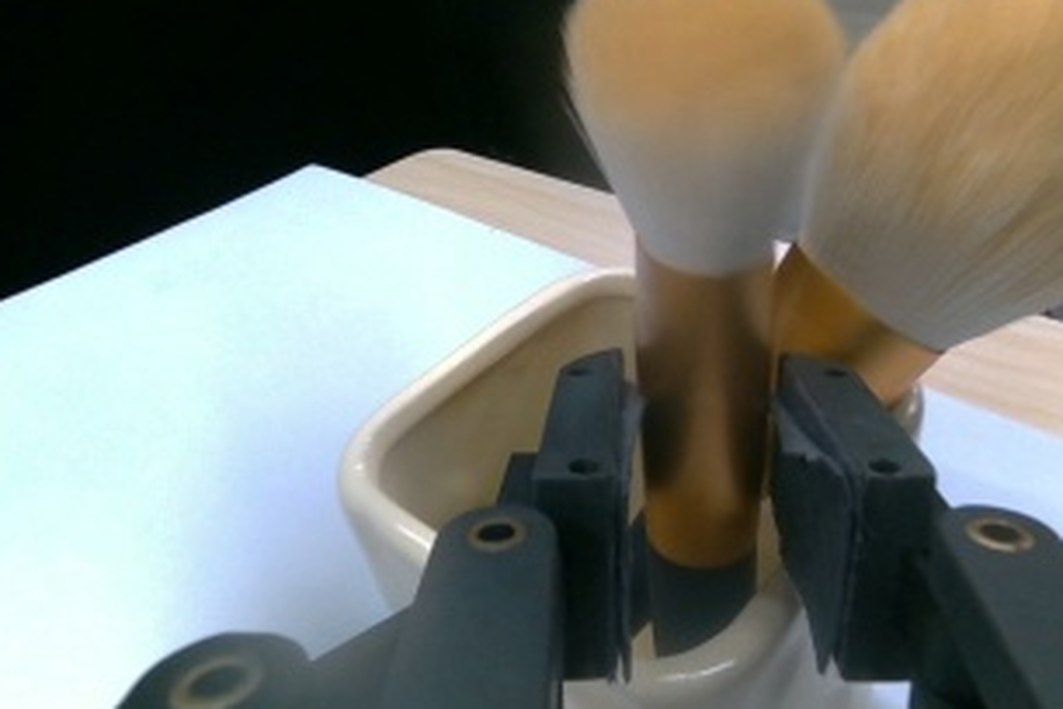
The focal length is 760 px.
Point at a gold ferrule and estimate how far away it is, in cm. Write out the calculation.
Location: (699, 311)
Opposite edges: (647, 406), (765, 406)
Apparent span = 765 − 647 = 118 px
Real span ≈ 1.5 cm
Depth = focal length × real span / apparent span = 760 × 1.5 / 118 = 9.7 cm
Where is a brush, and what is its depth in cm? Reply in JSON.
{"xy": [1026, 102], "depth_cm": 8.7}
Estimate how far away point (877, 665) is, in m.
0.075
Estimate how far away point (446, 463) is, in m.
0.147
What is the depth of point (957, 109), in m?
0.091
